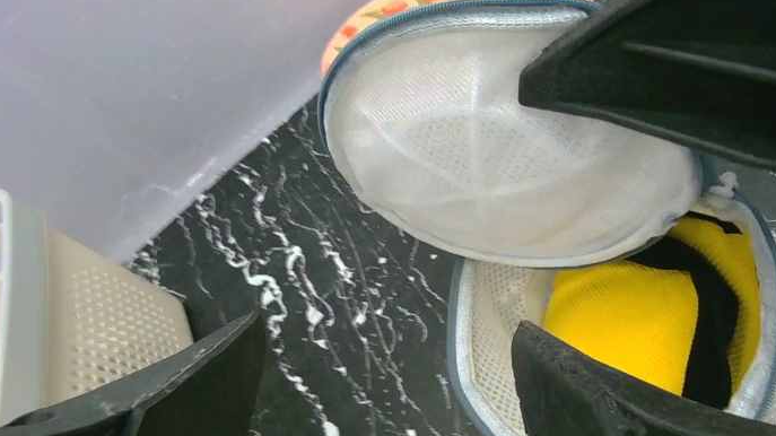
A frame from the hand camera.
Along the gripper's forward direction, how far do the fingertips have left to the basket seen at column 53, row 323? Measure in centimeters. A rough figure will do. 10 centimeters
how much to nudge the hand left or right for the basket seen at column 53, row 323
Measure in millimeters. Left: 229 millimeters
